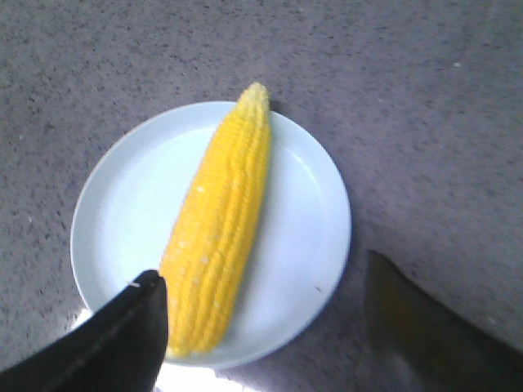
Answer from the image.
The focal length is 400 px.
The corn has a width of 0.047 m.
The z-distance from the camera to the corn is 0.235 m.
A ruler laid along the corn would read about 0.179 m.
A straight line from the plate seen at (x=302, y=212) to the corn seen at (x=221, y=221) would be 0.067 m long.
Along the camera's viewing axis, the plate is 0.278 m out.
